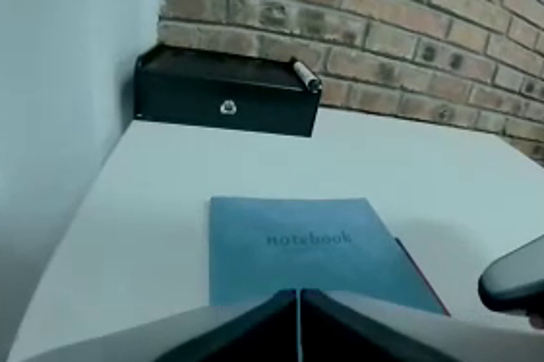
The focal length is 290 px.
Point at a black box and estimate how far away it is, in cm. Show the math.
Location: (179, 84)
Endpoints: (136, 80), (317, 100)
Size in the image = √((317 − 136)² + (100 − 80)²) = 182 px
Actual size ≈ 23.2 cm
Distance from the camera = focal length × actual size ÷ size in the image = 290 × 23.2 ÷ 182 = 37.0 cm
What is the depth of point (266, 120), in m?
0.386
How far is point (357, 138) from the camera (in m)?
0.451
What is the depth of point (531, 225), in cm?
31.6
